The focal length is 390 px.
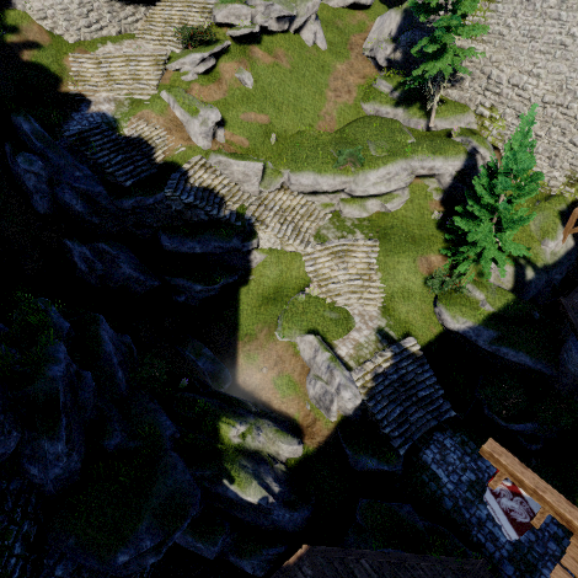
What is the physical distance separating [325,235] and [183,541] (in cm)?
1579

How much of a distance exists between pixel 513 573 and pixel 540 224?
17.1 m

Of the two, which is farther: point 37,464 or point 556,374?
point 556,374

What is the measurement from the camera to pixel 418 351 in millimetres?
18883

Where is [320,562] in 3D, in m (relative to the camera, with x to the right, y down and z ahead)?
(0.97, 8.25, 11.68)

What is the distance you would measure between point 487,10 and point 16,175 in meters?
26.4

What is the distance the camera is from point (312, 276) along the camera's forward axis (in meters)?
21.3

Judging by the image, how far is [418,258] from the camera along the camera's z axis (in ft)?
68.8

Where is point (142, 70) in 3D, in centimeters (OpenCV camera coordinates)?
(-854, -1277, 2367)

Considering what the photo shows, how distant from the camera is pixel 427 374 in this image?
60.7 feet

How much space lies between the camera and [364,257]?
2151cm

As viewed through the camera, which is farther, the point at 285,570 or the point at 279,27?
the point at 279,27

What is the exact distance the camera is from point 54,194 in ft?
62.4

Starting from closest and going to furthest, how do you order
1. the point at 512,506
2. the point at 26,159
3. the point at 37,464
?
1. the point at 512,506
2. the point at 37,464
3. the point at 26,159

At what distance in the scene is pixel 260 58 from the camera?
25647 millimetres

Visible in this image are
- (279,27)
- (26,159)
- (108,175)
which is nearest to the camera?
(26,159)

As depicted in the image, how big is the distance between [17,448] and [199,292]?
11311mm

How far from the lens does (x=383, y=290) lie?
20.9 metres

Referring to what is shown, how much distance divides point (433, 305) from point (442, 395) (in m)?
4.65

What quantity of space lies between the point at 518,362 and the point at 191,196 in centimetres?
1804

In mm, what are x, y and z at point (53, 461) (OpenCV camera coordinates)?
(-6653, 4918, 11389)

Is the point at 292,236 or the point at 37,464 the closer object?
the point at 37,464

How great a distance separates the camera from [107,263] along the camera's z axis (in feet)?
66.5
